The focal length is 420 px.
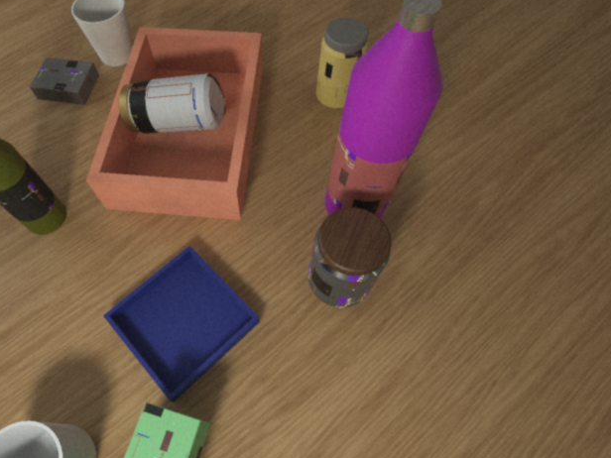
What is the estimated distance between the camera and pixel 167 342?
51.0 cm

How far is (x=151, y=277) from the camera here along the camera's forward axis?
0.527 meters

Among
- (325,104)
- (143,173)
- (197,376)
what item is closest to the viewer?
(197,376)

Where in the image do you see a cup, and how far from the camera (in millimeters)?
[106,32], 655 millimeters

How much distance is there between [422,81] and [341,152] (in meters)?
0.128

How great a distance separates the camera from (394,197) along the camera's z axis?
63.4 centimetres

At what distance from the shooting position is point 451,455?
0.483 meters

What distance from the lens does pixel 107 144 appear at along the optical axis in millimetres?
555

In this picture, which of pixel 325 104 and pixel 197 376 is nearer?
pixel 197 376

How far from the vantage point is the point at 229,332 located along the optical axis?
0.522 meters

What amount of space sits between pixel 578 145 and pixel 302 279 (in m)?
0.486

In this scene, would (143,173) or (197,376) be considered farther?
(143,173)

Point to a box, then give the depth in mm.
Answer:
[64, 80], 663 mm

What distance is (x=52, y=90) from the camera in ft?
2.153

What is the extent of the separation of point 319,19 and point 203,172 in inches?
15.78

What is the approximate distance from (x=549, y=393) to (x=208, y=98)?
1.819 ft

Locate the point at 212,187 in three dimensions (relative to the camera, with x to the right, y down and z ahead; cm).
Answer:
(-12.0, -5.3, 53.4)

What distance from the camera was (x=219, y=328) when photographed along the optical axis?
0.523 metres

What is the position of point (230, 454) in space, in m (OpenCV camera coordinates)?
(-0.084, 0.253, 0.463)

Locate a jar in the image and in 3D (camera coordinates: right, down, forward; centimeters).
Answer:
[348, 257], at (4.4, 3.0, 44.9)

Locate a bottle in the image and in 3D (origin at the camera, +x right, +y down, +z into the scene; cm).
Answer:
(387, 109), at (7.4, -11.0, 39.9)
